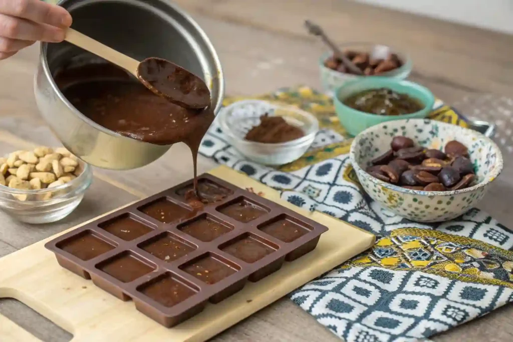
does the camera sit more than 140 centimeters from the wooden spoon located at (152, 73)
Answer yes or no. No
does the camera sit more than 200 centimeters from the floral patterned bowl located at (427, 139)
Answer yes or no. No
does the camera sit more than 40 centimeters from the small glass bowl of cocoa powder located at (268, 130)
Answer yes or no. Yes
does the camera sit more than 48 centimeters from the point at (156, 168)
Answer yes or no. Yes
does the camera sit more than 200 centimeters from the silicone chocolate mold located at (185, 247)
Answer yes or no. No
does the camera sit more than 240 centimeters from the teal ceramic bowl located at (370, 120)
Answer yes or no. No
